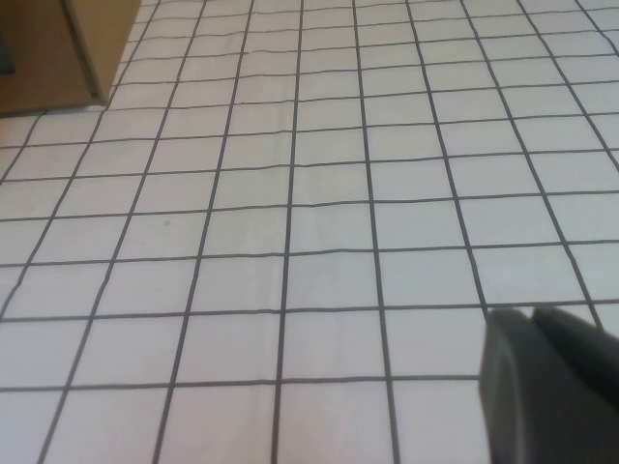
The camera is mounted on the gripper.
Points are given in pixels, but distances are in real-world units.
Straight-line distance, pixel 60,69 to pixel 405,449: 35.2cm.
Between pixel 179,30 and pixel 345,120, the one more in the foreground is pixel 345,120.
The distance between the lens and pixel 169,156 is 39.1cm.
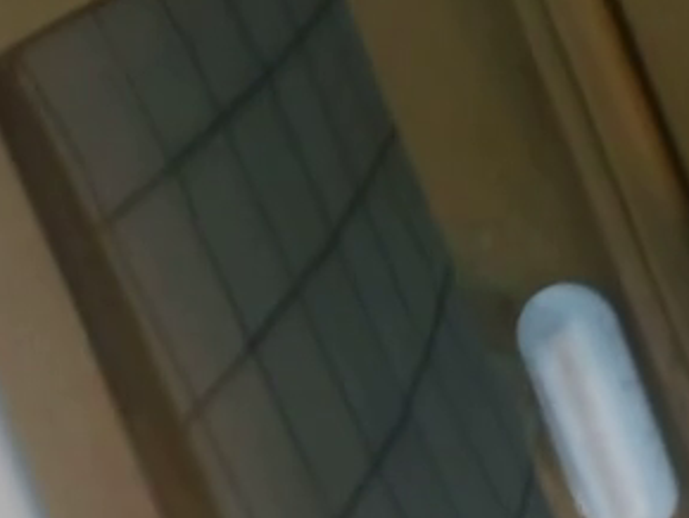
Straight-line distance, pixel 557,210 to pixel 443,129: 2.1cm.
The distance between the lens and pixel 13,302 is 27.3cm.
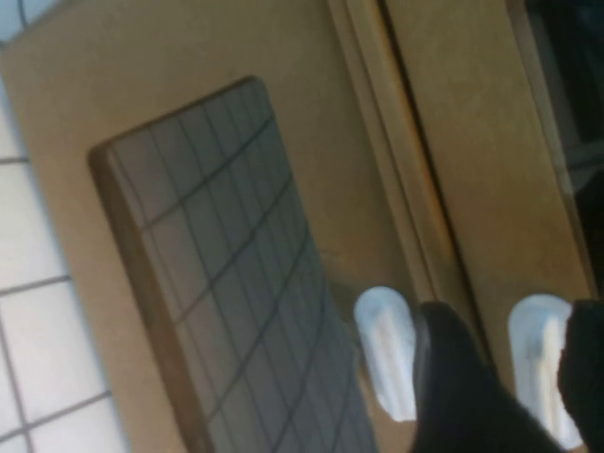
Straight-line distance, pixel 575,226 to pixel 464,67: 4.6cm.
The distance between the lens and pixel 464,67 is 14.0cm.
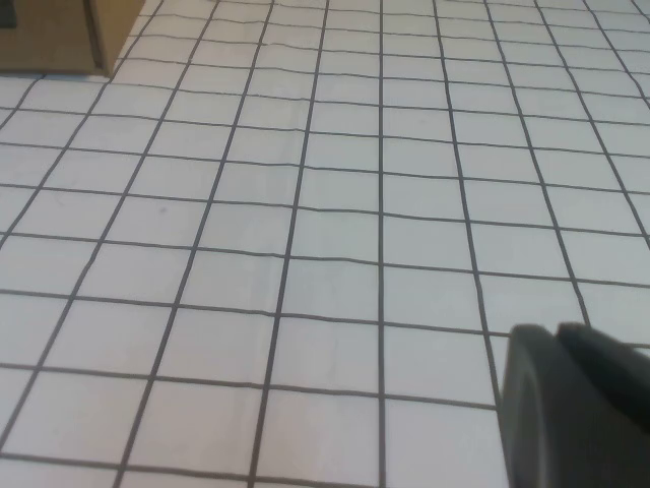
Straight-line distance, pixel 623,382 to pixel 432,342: 18.7cm.
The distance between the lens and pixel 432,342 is 27.6cm.
